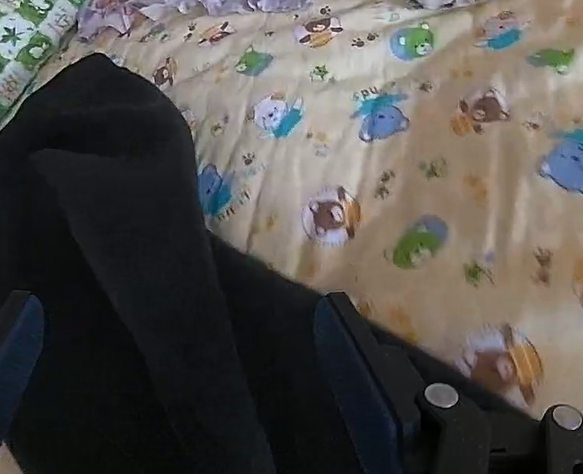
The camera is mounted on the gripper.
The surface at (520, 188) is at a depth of 180 millimetres.
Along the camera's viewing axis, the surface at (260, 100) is 279 millimetres out.
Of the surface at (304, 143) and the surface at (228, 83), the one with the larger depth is the surface at (228, 83).
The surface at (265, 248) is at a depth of 238 millimetres.
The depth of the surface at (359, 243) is 220 millimetres.
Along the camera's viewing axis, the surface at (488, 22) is 237 millimetres out.
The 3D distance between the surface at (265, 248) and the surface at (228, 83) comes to 124 millimetres.
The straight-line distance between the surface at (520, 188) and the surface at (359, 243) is 78 millimetres.
